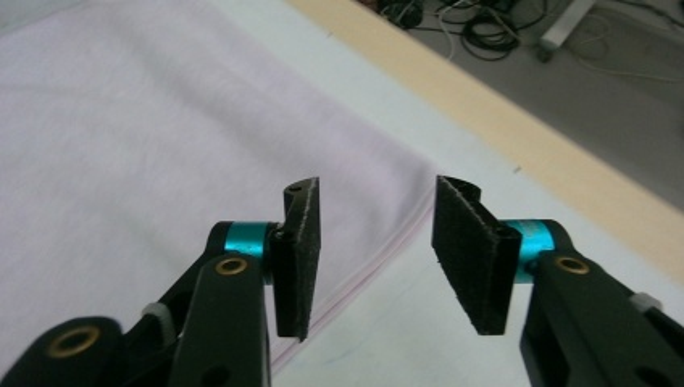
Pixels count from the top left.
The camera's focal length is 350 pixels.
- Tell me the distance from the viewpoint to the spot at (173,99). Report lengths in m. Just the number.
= 0.27
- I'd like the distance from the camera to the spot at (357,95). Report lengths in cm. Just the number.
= 28
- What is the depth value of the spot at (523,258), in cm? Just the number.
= 7
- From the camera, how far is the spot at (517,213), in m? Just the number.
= 0.23
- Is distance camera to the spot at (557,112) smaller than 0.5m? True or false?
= false
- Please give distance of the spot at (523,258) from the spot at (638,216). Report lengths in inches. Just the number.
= 10
